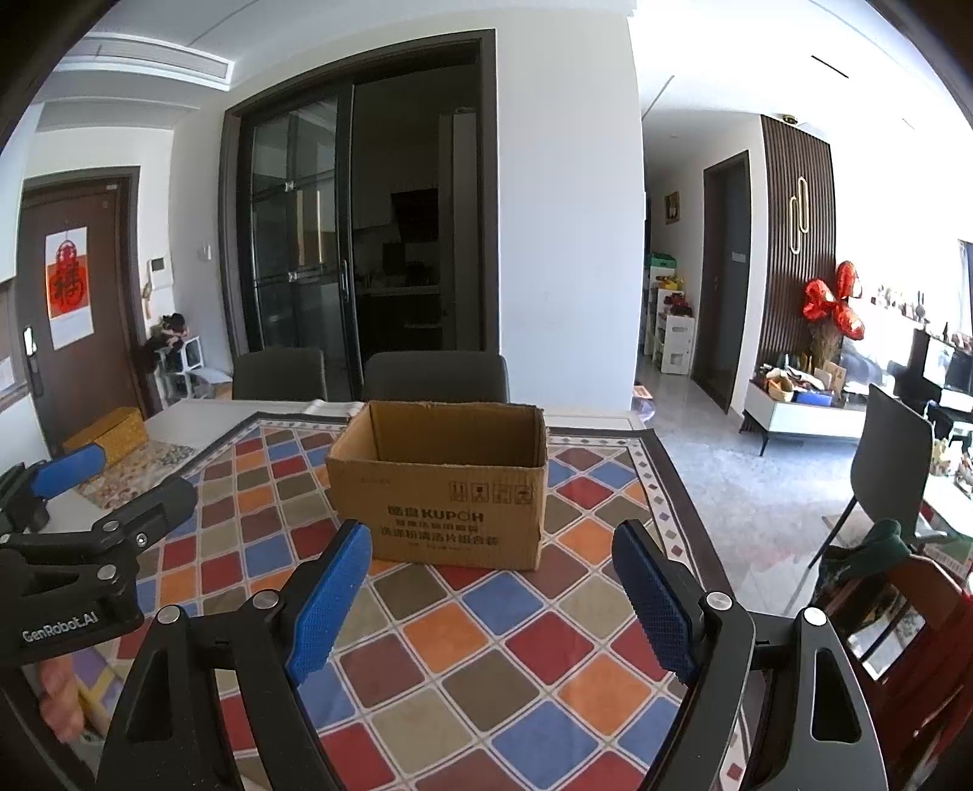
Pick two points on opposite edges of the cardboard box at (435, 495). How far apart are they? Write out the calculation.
Actual size ≈ 20.1 cm
Opposite edges: (433, 563), (438, 403)
Size in pixels = √((438 - 433)² + (563 - 403)²) = 160 px
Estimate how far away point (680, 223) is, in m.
3.251
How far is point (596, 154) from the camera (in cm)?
117.7
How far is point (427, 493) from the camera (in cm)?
36.7
